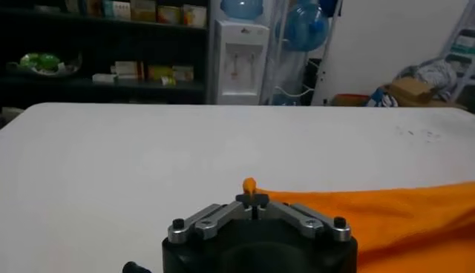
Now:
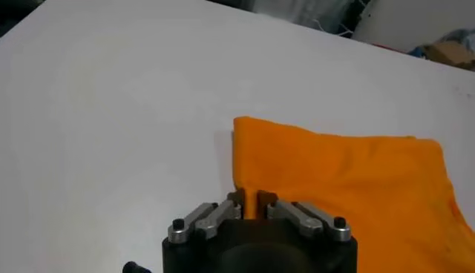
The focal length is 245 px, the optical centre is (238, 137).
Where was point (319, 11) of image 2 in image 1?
[280, 78]
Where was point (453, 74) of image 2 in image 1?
[395, 114]
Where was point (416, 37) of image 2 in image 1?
[374, 80]
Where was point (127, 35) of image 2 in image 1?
[57, 159]
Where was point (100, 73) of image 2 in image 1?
[16, 207]
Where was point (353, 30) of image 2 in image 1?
[314, 87]
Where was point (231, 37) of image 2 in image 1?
[165, 134]
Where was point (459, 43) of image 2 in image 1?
[413, 78]
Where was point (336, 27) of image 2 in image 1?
[299, 88]
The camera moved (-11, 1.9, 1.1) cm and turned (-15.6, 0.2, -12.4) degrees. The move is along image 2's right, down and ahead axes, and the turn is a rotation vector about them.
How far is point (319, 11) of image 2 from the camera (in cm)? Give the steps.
Match in image 1: (280, 78)
Lens distortion: small
Corrected for the turn = (280, 78) rotated by (15.6, -0.2, 12.4) degrees = (304, 13)
Parallax in x = 304 - 319 = -15 px
Pixels from centre = 304 - 238 = 66 px
Depth = (focal length * move right - pixels from centre * move ahead) / parallax = (245 * (-11) - 66 * 1.1) / (-15) = (-2695 - 72.6) / (-15) = -2767.6 / (-15) = 184.5 cm
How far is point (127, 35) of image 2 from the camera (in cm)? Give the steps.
Match in image 1: (57, 159)
Lens distortion: small
Corrected for the turn = (57, 159) rotated by (15.6, -0.2, 12.4) degrees = (56, 51)
Parallax in x = 56 - 127 = -71 px
Pixels from centre = 56 - 238 = -182 px
Depth = (focal length * move right - pixels from centre * move ahead) / parallax = (245 * (-11) - (-182) * 1.1) / (-71) = (-2695 - (-200.2)) / (-71) = -2494.8 / (-71) = 35.1 cm
